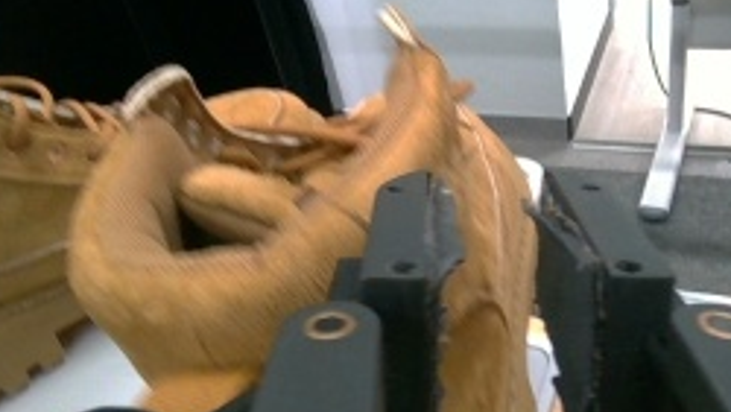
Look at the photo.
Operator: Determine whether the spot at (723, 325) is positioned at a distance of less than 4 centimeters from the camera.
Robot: no
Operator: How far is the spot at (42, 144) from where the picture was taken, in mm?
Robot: The spot at (42, 144) sits about 276 millimeters away.
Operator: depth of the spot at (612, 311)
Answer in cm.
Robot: The depth is 7.4 centimeters.
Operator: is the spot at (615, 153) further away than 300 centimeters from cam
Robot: no
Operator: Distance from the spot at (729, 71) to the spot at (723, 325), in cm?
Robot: It comes to 209.0 centimeters.
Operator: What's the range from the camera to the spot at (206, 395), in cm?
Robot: Around 9.3 centimeters.
